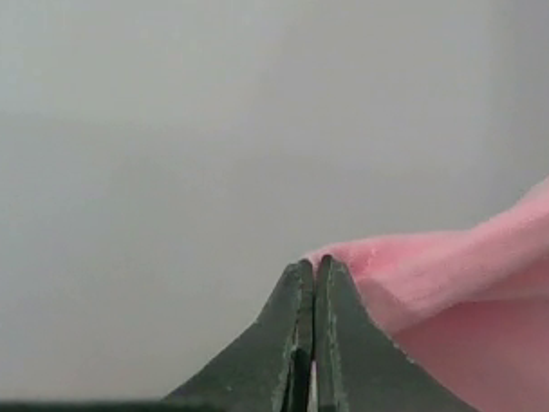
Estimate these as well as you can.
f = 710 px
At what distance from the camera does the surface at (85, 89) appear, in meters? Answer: 0.711 m
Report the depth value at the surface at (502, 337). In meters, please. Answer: 0.186 m
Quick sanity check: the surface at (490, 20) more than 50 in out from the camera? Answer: no
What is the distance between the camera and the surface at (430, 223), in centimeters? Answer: 92.0 cm
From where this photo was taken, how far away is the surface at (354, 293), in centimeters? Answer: 12.2 cm
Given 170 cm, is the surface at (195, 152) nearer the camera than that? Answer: yes
